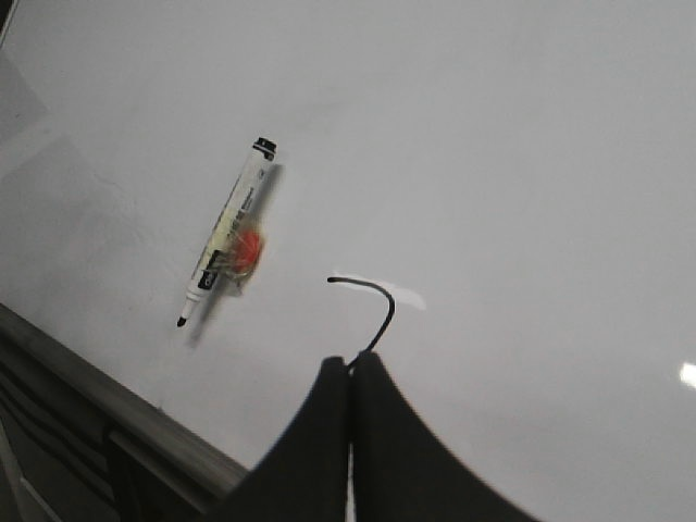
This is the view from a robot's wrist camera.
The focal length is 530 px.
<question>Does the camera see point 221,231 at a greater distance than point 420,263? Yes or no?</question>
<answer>Yes.</answer>
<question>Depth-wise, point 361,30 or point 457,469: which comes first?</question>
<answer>Point 457,469.</answer>
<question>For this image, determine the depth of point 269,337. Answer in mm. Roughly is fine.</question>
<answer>Approximately 337mm.</answer>
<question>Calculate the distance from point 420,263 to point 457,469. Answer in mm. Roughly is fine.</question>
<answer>Approximately 218mm.</answer>
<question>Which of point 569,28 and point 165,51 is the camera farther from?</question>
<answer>Point 165,51.</answer>
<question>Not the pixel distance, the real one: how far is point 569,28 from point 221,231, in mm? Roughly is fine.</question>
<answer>Approximately 235mm.</answer>
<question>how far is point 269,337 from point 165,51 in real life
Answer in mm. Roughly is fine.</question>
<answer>Approximately 302mm.</answer>
